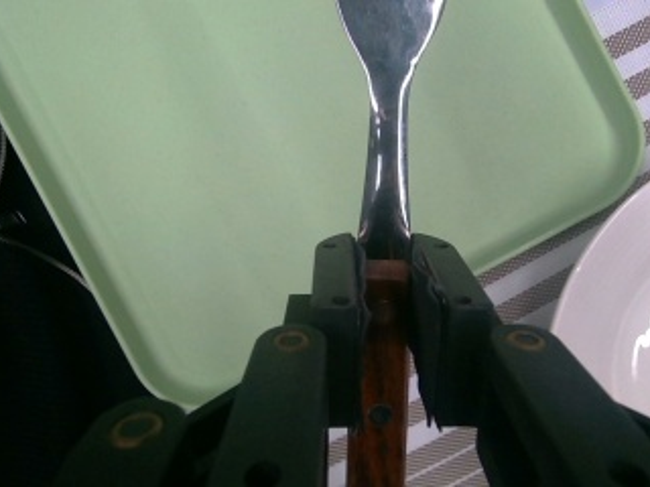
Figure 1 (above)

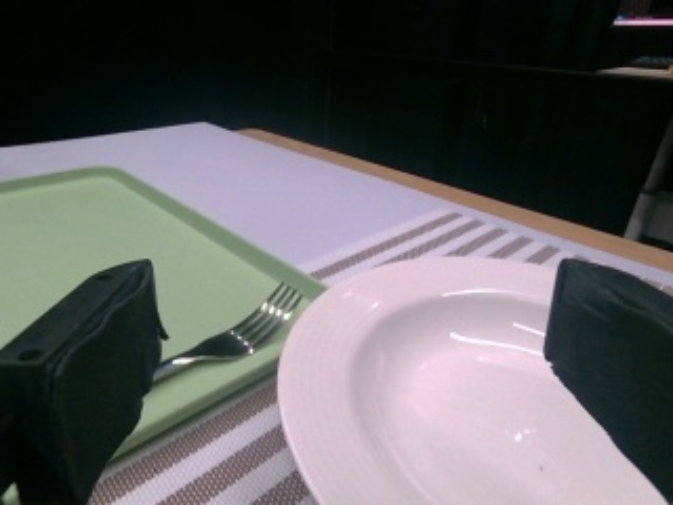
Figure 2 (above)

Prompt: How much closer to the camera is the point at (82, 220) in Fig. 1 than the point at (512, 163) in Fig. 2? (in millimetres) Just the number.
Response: 1855

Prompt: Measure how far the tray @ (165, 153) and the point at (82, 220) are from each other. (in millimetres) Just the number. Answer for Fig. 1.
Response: 54

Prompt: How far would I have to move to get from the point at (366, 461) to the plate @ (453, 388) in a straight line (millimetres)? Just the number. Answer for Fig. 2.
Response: 81

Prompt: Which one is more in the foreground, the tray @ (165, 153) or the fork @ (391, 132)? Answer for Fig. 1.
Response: fork

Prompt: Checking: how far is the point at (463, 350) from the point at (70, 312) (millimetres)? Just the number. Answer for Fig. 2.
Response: 209

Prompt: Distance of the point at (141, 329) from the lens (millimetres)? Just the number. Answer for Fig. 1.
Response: 227

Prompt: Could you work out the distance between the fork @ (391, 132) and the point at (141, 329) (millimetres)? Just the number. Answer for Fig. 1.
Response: 183

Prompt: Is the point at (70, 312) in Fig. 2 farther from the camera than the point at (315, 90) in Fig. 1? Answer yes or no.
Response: No.

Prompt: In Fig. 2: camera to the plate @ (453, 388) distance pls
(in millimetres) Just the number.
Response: 220

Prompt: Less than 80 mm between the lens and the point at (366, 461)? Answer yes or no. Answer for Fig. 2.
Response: No.

